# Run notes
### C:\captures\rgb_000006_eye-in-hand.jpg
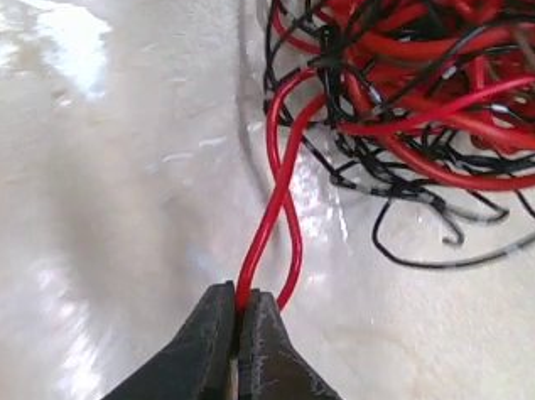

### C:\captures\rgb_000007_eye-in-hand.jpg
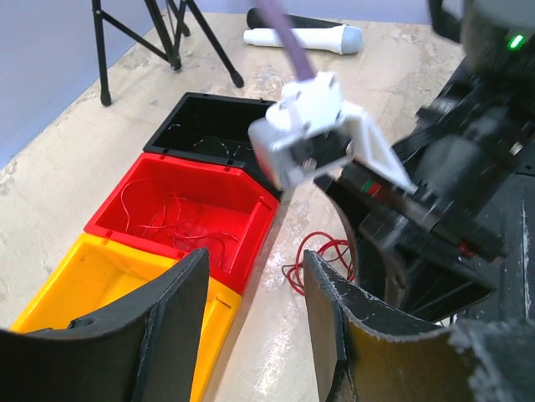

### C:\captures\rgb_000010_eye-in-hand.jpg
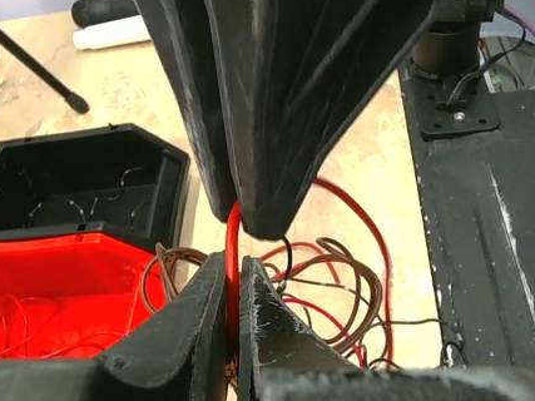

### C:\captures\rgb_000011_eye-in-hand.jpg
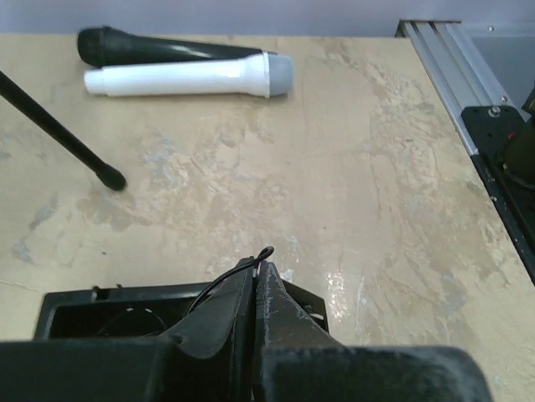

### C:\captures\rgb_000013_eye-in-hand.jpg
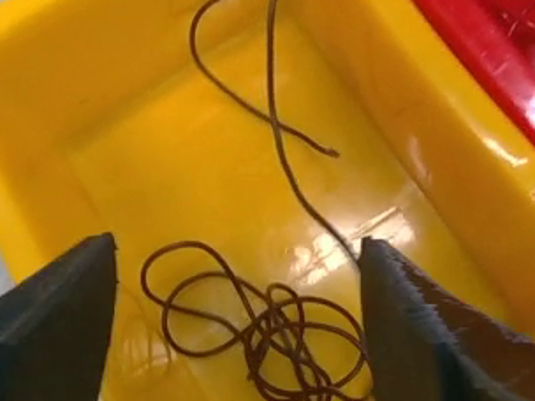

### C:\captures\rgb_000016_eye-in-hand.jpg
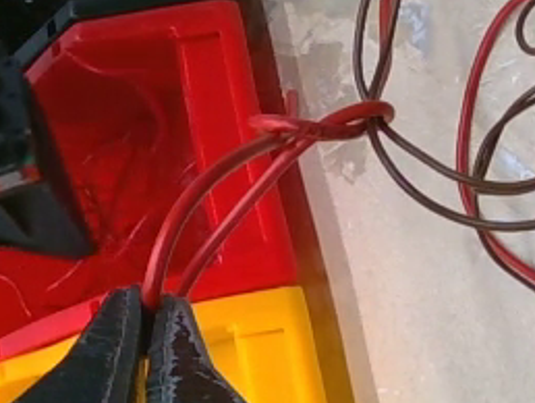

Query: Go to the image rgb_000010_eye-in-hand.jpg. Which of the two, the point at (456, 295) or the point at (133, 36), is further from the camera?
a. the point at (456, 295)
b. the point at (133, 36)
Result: b. the point at (133, 36)
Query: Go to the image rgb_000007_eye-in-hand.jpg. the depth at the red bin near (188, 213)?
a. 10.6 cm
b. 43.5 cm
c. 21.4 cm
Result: b. 43.5 cm
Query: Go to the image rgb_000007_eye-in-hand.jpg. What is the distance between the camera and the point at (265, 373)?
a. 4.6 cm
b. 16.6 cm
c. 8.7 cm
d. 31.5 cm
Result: d. 31.5 cm
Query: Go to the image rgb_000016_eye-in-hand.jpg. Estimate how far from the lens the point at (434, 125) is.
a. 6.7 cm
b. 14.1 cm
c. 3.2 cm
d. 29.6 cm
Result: d. 29.6 cm
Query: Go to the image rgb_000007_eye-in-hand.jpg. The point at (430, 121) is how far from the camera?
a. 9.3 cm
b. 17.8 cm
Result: b. 17.8 cm
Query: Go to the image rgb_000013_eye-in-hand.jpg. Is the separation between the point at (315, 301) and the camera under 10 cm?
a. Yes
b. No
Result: b. No
